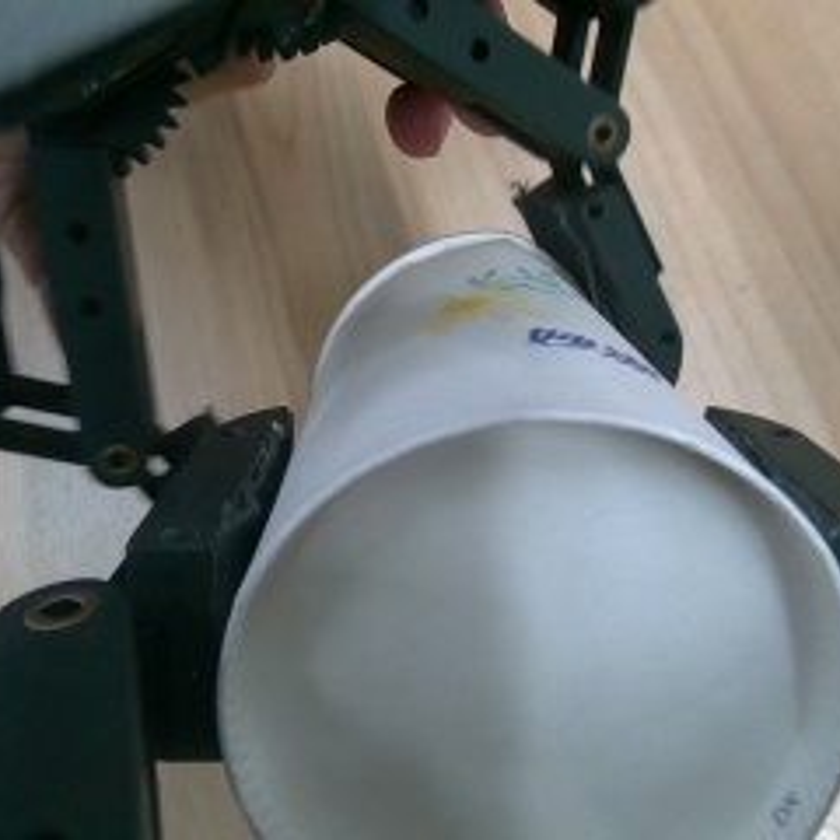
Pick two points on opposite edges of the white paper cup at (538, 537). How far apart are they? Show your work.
True size ≈ 4.9 cm
Endpoints: (264, 537), (817, 537)
Apparent size = 817 - 264 = 553 px
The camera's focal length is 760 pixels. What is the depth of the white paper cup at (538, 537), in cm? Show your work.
Distance = focal length * true size / apparent size = 760 * 4.9 / 553 = 6.7 cm
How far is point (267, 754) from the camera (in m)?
0.073
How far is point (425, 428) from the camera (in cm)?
6.2
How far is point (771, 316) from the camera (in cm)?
19.5
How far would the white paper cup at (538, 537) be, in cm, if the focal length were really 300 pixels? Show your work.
Distance = focal length * true size / apparent size = 300 * 4.9 / 553 = 2.7 cm
